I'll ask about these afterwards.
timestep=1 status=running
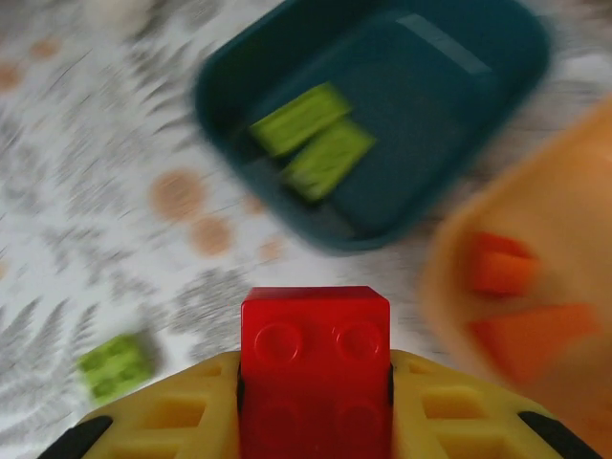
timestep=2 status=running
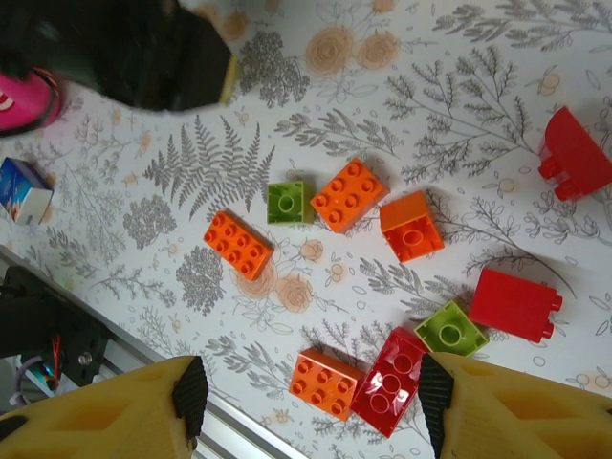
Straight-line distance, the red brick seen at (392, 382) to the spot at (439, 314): 5 cm.
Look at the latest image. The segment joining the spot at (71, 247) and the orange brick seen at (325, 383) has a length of 35 cm.
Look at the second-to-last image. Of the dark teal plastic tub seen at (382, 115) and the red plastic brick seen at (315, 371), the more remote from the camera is the dark teal plastic tub.
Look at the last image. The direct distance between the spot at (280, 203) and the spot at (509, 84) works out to 18 cm.
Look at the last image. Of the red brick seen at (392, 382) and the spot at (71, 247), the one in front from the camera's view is the red brick seen at (392, 382).
